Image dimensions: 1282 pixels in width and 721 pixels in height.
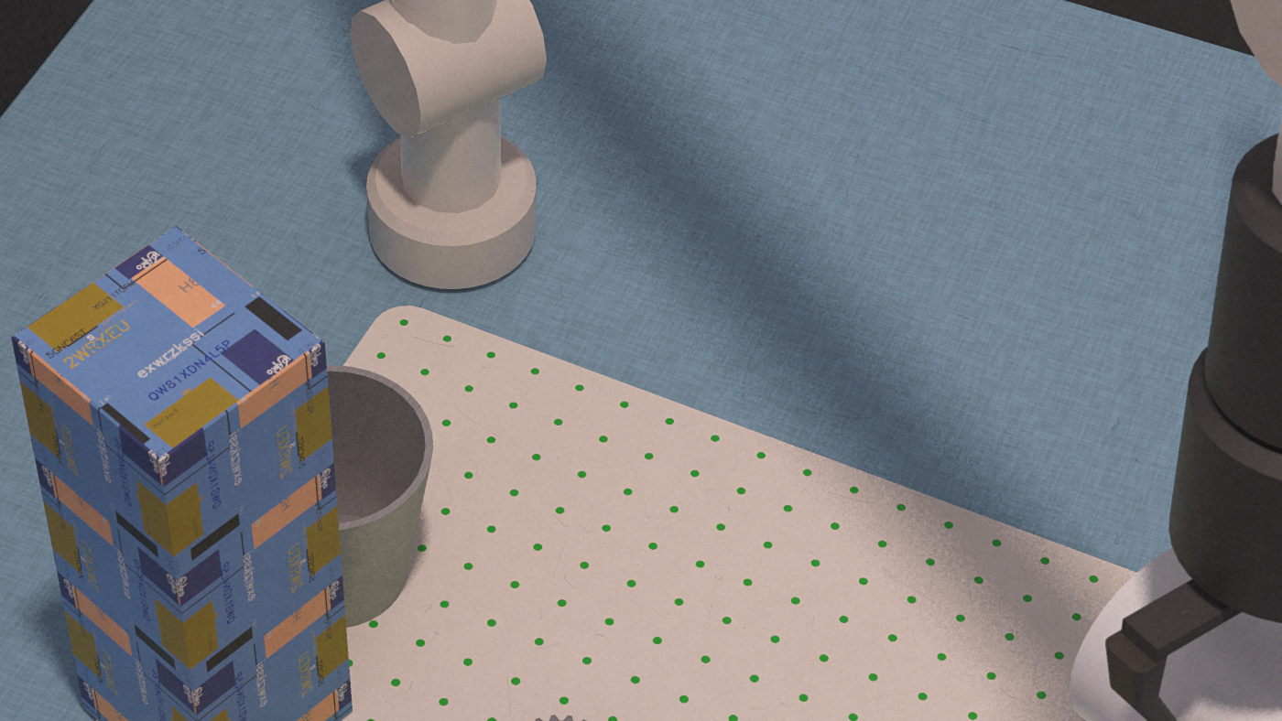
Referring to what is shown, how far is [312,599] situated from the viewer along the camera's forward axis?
107.7 cm

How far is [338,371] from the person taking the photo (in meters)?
1.158

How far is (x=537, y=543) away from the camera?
1204 mm

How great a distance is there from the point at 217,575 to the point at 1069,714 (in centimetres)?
34.3

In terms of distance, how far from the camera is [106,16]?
1398mm

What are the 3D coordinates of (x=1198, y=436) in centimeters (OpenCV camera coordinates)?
(15.1, 2.1, 82.0)

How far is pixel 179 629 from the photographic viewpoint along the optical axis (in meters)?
1.024

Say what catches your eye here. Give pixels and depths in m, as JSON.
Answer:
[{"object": "box", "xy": [190, 493], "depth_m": 0.976}]

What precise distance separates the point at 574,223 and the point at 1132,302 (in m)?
0.243

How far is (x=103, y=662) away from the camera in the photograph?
110.0cm

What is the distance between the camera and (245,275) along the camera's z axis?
4.254 feet

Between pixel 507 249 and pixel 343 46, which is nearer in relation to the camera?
pixel 507 249

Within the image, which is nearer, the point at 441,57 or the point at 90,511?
the point at 90,511

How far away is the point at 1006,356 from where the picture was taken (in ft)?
4.199

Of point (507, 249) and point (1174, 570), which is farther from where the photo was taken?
point (507, 249)

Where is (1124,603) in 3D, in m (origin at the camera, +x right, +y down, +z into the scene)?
(0.145, 0.073, 0.909)

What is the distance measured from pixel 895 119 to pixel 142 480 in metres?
0.506

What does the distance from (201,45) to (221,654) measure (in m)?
0.422
